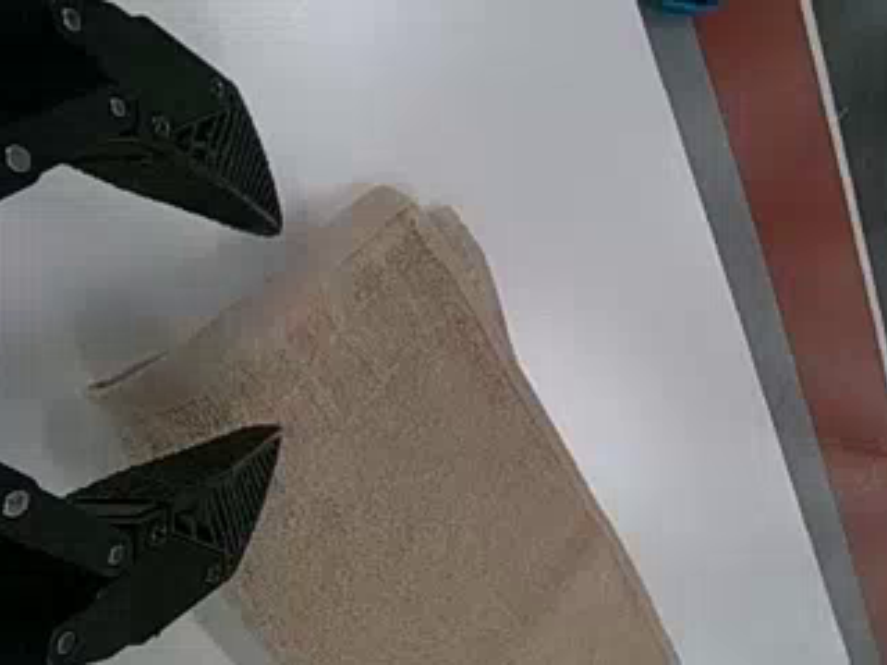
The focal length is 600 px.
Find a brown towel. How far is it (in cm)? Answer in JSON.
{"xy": [436, 555], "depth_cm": 27.9}
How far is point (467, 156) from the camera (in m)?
0.297
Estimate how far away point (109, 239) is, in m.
0.200
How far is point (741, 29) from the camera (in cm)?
209.7
